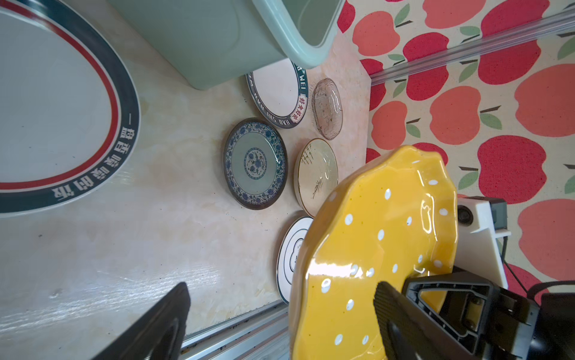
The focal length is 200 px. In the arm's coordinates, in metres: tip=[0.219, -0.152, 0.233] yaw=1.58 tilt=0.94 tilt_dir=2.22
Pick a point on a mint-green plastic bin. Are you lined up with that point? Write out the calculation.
Mint-green plastic bin: at (218, 39)
Going straight down, the gripper lands at: (143, 226)
Offset right in the image ~ 0.028 m
Offset up in the image ~ 0.176 m
Image right, in the arm's axes = (cos(yaw), sin(yaw)) = (cos(1.58), sin(1.58)) = (-0.009, 1.000)
Image up, in the arm's axes = (-sin(yaw), cos(yaw)) = (-1.000, -0.009)
Move = offset right * image right + offset up * image up = 0.028 * (-0.009, 1.000) + 0.176 * (-1.000, -0.009) = (-0.176, 0.026) m
New position = tip + move = (0.219, -0.152) + (-0.176, 0.026) = (0.043, -0.126) m
Distance to move = sqrt((-0.176)**2 + 0.026**2) = 0.178 m
Lined up (within 0.02 m)? 0.178 >= 0.02, so no
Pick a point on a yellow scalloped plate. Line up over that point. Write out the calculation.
Yellow scalloped plate: at (382, 234)
Going straight down, the gripper lands at: (143, 226)
Offset right in the image ~ 0.104 m
Offset up in the image ~ 0.010 m (measured in the arm's xy plane; from this camera angle, the point appears below the landing spot)
Image right, in the arm's axes = (cos(yaw), sin(yaw)) = (cos(1.58), sin(1.58)) = (-0.009, 1.000)
Image up, in the arm's axes = (-sin(yaw), cos(yaw)) = (-1.000, -0.009)
Move = offset right * image right + offset up * image up = 0.104 * (-0.009, 1.000) + 0.010 * (-1.000, -0.009) = (-0.011, 0.104) m
New position = tip + move = (0.219, -0.152) + (-0.011, 0.104) = (0.208, -0.048) m
Distance to move = sqrt((-0.011)**2 + 0.104**2) = 0.105 m
Lined up before moving (within 0.02 m)? 0.105 >= 0.02, so no
